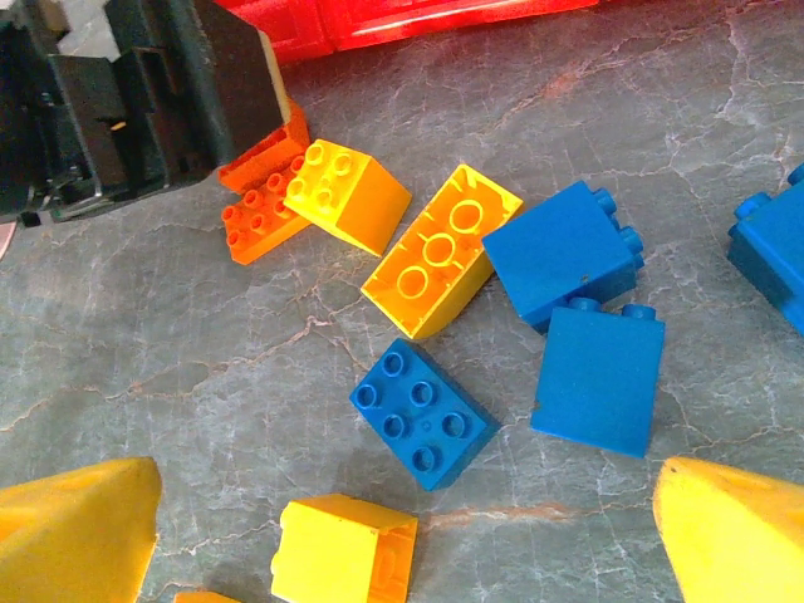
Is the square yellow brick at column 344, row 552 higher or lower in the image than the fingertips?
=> lower
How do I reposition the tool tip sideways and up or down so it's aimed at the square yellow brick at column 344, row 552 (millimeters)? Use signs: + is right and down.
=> -21, 75
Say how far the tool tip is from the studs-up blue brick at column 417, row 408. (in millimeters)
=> 85
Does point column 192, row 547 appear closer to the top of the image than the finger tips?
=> no
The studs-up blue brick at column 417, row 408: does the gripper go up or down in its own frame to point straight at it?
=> down
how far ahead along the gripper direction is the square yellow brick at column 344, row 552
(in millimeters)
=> 41
